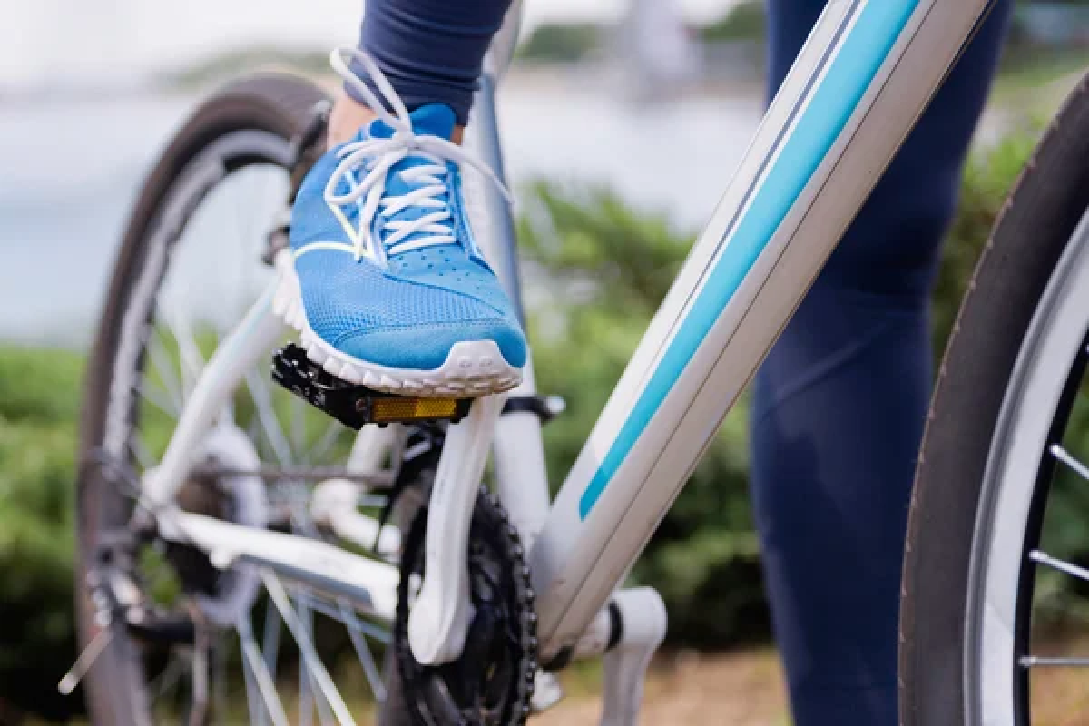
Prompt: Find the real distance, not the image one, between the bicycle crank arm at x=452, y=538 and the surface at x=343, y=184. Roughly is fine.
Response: 24 centimetres

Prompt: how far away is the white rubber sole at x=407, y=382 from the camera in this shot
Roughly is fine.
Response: 122 centimetres

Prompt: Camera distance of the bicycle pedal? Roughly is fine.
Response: 126 centimetres

